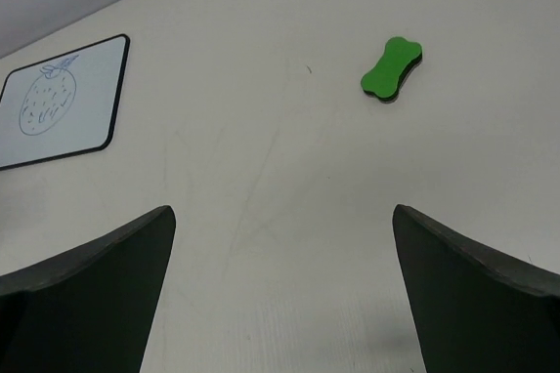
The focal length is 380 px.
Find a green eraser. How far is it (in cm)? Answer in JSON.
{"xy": [383, 81], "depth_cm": 40.7}
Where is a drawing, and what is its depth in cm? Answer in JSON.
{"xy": [51, 96], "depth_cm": 65.5}
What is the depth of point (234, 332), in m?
0.391
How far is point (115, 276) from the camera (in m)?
0.102
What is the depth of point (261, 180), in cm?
44.1
